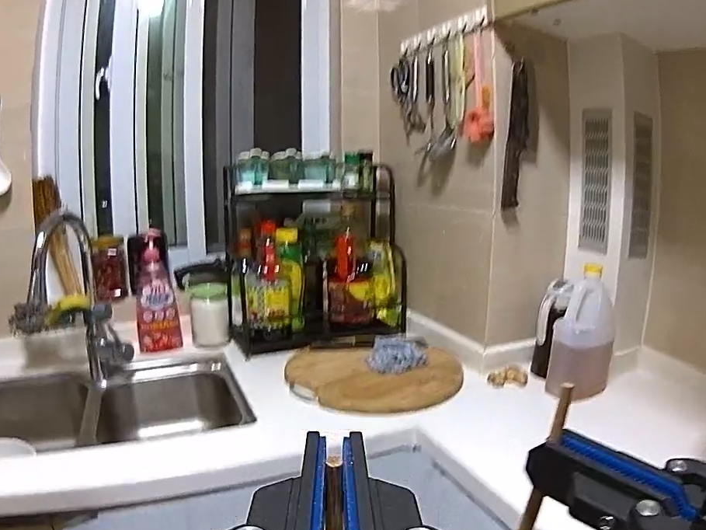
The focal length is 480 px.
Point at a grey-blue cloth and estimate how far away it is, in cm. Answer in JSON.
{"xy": [397, 354], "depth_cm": 93.3}
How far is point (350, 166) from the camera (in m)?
1.09
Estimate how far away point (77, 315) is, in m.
0.88
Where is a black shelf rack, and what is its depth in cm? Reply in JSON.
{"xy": [280, 200], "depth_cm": 109.5}
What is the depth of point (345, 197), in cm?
110.0
